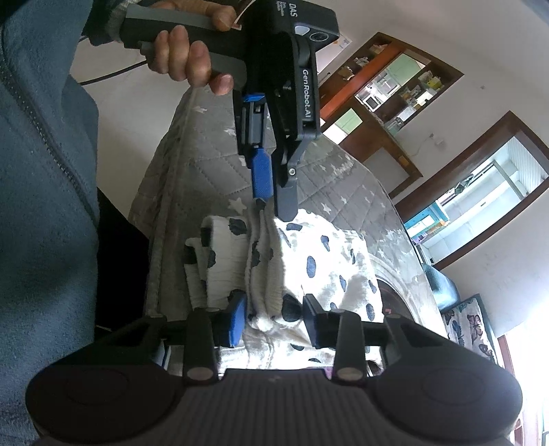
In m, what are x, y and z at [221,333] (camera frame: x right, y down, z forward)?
(-0.022, 0.038, 0.096)

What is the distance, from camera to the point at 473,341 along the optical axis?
124.7 cm

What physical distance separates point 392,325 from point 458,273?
222.3 cm

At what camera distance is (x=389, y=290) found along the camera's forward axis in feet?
1.348

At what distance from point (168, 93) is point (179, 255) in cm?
198.7

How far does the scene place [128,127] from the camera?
118.6 centimetres

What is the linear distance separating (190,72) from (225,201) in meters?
0.130

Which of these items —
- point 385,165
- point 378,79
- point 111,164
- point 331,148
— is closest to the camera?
point 331,148

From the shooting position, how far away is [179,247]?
0.589ft

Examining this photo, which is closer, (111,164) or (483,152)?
(111,164)

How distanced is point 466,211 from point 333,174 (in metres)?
4.205

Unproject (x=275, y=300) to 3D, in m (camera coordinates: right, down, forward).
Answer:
(-0.001, 0.034, 0.141)

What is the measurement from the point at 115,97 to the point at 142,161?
62.5 centimetres

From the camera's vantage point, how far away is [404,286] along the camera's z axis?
46.7 cm

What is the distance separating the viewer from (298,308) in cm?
14.4

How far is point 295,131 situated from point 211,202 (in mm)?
116

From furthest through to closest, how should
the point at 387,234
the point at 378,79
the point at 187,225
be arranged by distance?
the point at 378,79 → the point at 387,234 → the point at 187,225

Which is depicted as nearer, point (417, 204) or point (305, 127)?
point (305, 127)

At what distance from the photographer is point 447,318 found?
1.404 metres

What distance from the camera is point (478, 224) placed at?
3.283 m

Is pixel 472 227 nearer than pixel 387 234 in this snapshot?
No

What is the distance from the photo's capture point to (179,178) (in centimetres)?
22.0

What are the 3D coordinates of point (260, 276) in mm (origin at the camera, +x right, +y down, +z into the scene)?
(-10, 23, 160)
